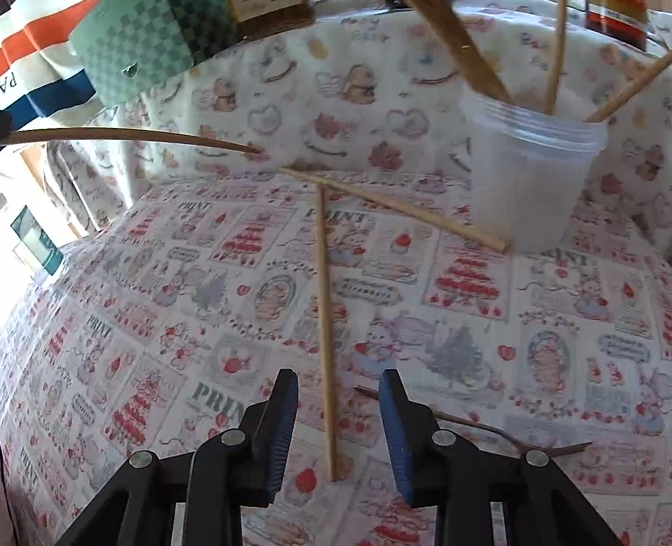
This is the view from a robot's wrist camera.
- line length the spot at pixel 351,177 to the desk cloth near 518,361 (cm): 21.5
- distance from camera to the desk cloth near 518,361 (cm): 14.4
- the spot at pixel 351,177 depth estimate (cm): 28.7
- camera-to-spot at pixel 403,260 distance (cm): 20.7
- the spot at pixel 252,71 depth (cm): 23.3
- depth reading for the spot at pixel 554,298 (cm): 16.3
